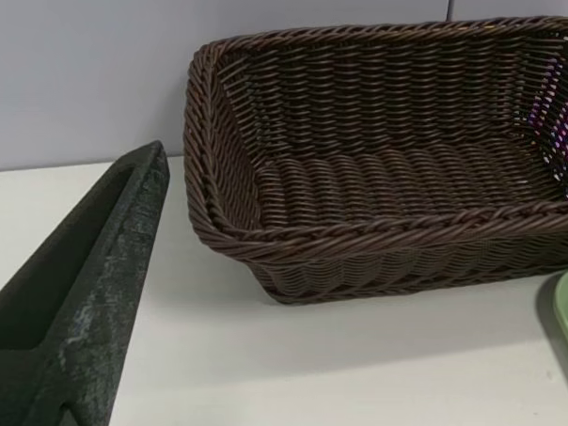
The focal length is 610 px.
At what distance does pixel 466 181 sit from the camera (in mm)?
444

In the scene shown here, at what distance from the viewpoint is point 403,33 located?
1.369ft

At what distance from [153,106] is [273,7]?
0.121 metres

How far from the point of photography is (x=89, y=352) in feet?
0.275

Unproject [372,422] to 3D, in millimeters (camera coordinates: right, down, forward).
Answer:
(50, 114, 336)

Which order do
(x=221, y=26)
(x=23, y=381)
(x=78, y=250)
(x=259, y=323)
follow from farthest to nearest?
(x=221, y=26), (x=259, y=323), (x=78, y=250), (x=23, y=381)

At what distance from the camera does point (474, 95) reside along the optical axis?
454 mm

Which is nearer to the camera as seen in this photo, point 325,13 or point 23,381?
point 23,381

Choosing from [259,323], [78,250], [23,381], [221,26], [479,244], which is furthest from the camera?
[221,26]

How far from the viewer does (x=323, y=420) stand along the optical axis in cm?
33.9

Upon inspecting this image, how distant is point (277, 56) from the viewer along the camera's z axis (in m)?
0.422

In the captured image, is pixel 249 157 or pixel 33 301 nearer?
pixel 33 301

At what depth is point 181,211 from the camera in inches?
17.86

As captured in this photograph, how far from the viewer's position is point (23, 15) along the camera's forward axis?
406 mm

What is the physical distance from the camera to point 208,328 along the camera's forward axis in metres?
0.384

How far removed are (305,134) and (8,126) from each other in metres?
0.221

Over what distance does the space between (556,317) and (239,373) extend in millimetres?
198

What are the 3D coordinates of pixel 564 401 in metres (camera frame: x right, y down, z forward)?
(0.159, 0.107, 0.336)

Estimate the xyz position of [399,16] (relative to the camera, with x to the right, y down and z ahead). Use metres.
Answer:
(0.084, -0.142, 0.424)

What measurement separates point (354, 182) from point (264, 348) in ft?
0.474

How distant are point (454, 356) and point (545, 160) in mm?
188

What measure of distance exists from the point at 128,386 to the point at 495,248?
0.225 m
